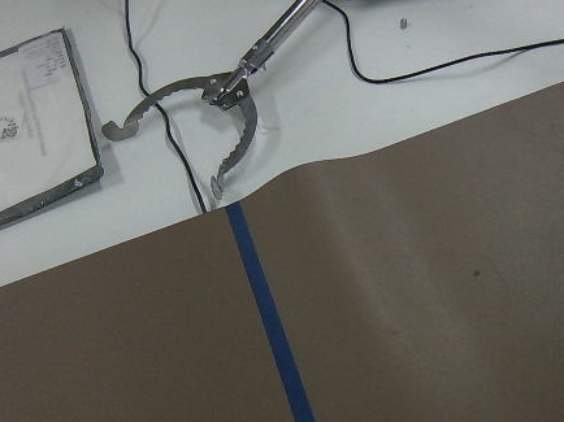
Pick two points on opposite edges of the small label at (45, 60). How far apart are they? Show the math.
Actual span: about 4.9 cm
Edges: (24, 67), (66, 55)
Apparent span = sqrt((66 - 24)^2 + (67 - 55)^2) = 44 px
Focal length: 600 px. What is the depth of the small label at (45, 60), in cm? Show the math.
Distance = focal length * actual span / apparent span = 600 * 4.9 / 44 = 66.8 cm
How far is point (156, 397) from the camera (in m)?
0.330
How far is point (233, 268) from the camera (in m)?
0.371
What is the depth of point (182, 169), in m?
0.566
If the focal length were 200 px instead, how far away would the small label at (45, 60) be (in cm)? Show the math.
Distance = focal length * actual span / apparent span = 200 * 4.9 / 44 = 22.3 cm
